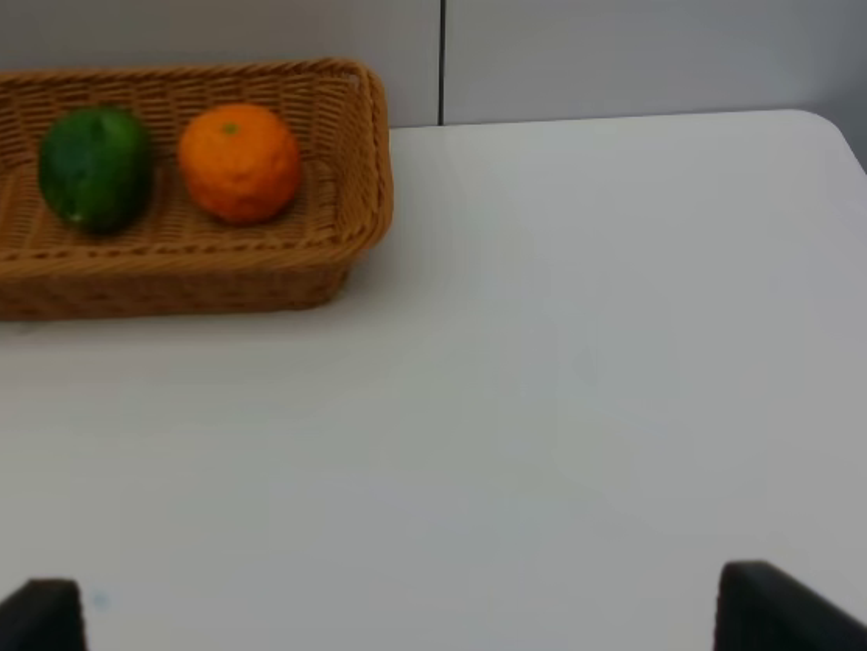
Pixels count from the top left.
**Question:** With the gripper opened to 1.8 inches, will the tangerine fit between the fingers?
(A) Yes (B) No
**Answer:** (B)

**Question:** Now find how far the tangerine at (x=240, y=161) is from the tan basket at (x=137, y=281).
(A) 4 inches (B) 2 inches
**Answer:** (A)

